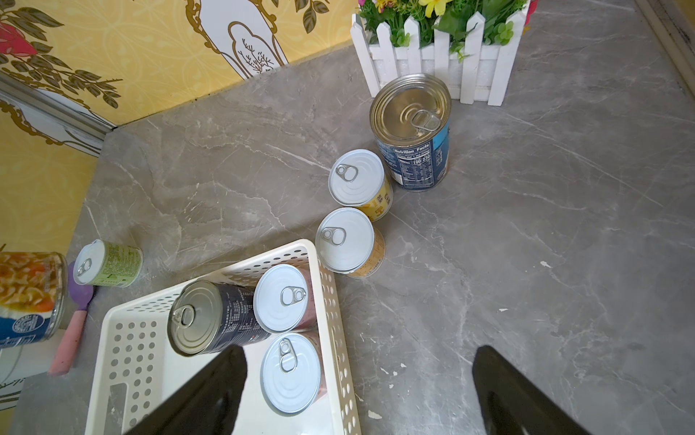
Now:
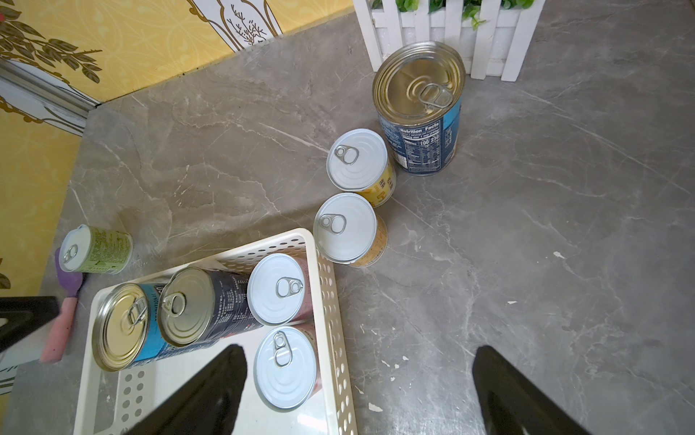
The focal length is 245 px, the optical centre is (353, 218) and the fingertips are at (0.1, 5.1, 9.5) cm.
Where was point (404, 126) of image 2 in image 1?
[397, 147]
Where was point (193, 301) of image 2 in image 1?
[202, 313]
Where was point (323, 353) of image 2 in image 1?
[327, 357]
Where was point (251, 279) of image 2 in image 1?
[257, 288]
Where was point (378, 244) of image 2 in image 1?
[376, 255]
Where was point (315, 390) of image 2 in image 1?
[319, 394]
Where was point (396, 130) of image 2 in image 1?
[391, 151]
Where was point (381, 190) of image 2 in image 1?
[379, 205]
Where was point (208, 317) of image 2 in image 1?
[216, 327]
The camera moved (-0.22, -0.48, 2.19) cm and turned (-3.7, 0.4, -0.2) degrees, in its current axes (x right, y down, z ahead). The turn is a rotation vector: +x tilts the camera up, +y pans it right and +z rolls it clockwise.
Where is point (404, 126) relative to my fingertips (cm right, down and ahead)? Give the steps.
Match in image 1: (397, 147)
Lens distortion: small
With the camera's turn undone = (397, 147) rotated by (3.7, -0.4, 0.2) degrees = (396, 130)
Parallax in x = 396 - 404 = -8 px, too small to triangulate
Depth ≈ 23.0 cm
Right of the camera ≈ 4.8 cm
Down from the camera ≈ -8.1 cm
Offset = (right, down, depth) - fingertips = (4.8, -8.1, 23.0) - (0.1, 5.1, 9.5) = (4.7, -13.2, 13.5) cm
Between the fingers? no
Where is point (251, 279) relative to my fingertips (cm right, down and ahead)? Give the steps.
Match in image 1: (257, 288)
Lens distortion: small
With the camera's turn undone = (257, 288) rotated by (3.7, -0.4, 0.2) degrees = (256, 271)
Parallax in y = 271 - 279 = -8 px, too small to triangulate
Depth ≈ 28.9 cm
Right of the camera ≈ -12.1 cm
Down from the camera ≈ 6.7 cm
Offset = (right, down, depth) - fingertips = (-12.1, 6.7, 28.9) - (0.1, 5.1, 9.5) = (-12.2, 1.6, 19.4) cm
Between the fingers? no
